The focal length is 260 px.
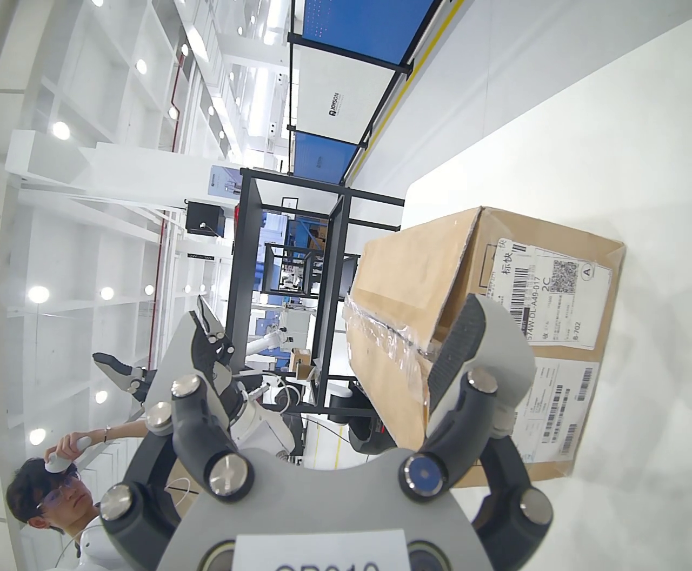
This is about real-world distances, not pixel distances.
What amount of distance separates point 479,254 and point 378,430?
1.513 m

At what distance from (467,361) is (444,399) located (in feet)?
0.043

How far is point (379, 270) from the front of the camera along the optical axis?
0.394 metres

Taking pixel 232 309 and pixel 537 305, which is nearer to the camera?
pixel 537 305

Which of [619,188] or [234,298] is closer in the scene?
[619,188]

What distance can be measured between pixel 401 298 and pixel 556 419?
0.181 meters

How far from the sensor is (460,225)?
0.700 ft

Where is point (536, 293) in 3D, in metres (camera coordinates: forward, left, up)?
(0.209, -0.163, -0.009)

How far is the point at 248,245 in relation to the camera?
0.930 meters

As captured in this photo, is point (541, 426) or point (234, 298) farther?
point (234, 298)

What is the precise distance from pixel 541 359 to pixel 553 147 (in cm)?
26.3

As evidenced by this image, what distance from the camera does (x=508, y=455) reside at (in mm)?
71

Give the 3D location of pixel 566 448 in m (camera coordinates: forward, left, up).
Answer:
(0.236, -0.221, -0.159)

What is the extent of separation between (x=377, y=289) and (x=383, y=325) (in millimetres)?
67

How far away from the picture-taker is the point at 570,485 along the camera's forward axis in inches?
9.48

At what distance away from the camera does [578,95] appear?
0.887ft

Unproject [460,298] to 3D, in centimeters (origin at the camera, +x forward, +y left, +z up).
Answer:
(20.9, -9.8, -1.3)

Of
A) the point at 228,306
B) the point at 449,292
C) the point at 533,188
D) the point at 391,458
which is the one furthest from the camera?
the point at 228,306

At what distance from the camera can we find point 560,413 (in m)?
0.229

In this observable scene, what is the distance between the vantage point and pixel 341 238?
0.864 m

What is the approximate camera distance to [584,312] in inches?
8.65

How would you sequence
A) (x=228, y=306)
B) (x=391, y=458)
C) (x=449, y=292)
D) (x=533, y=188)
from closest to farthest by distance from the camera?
(x=391, y=458), (x=449, y=292), (x=533, y=188), (x=228, y=306)
